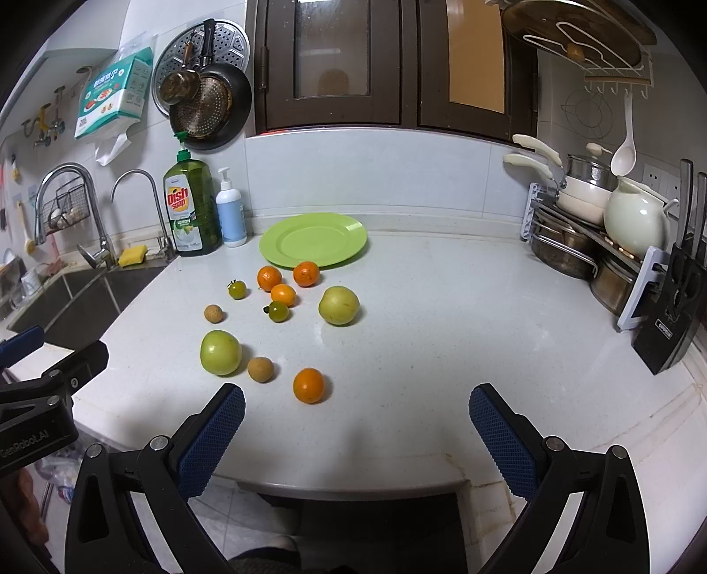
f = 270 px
Point x=496, y=257 — depth in millimeters? Leave out the unit.
540
Please report the distance between the lens and point x=522, y=421. [millimeters] Leave out the unit.
73
From this vantage point, how far off is point x=375, y=139 in millimeters? Leave out the unit.
533
